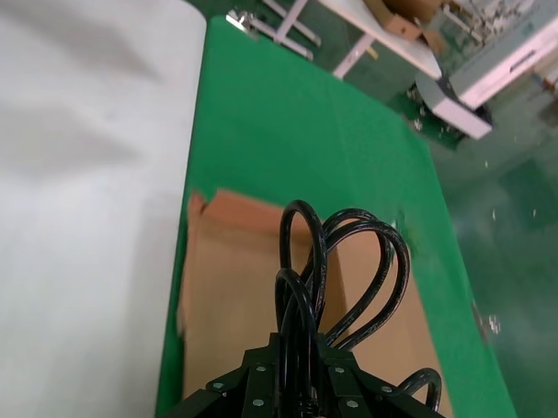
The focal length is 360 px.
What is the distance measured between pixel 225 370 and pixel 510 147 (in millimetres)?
4640

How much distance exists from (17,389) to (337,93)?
0.77m

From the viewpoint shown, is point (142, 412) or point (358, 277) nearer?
point (142, 412)

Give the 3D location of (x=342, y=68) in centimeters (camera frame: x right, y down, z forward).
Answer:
(24.3, -54.0, 138.1)

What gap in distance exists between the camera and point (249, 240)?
1.542ft

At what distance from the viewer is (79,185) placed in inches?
15.28

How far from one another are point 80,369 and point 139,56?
1.455ft

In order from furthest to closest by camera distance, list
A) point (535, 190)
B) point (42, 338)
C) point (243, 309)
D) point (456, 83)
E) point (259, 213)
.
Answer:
1. point (535, 190)
2. point (456, 83)
3. point (259, 213)
4. point (243, 309)
5. point (42, 338)

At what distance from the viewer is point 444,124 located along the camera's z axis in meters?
3.15

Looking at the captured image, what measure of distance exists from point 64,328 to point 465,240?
103.90 inches

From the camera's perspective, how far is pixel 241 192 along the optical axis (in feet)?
1.68

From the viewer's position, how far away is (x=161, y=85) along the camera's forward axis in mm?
538

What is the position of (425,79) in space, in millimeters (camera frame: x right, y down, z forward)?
(1183, -1050, 2908)

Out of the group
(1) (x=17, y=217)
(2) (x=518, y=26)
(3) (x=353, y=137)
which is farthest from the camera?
(2) (x=518, y=26)

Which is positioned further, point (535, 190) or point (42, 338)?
point (535, 190)

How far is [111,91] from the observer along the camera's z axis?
480mm

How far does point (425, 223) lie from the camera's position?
2.448ft

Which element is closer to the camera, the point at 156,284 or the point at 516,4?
the point at 156,284

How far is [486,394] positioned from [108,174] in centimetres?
65.5

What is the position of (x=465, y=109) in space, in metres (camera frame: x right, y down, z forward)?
(1.452, -0.773, 2.792)

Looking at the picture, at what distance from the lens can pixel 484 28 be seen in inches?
215.97

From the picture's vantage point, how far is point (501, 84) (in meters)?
2.70

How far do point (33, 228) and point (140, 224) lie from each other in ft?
0.33
